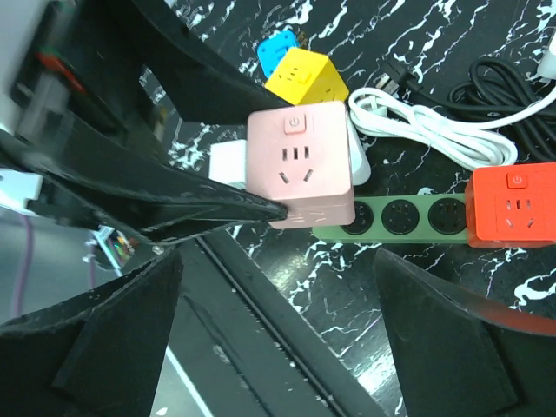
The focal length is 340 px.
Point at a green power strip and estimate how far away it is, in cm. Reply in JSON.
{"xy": [396, 212], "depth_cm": 34.7}
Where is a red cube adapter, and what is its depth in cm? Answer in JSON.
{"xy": [510, 200], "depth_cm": 25.9}
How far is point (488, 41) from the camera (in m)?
0.376
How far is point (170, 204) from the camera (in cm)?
16.8
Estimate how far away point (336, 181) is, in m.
0.182
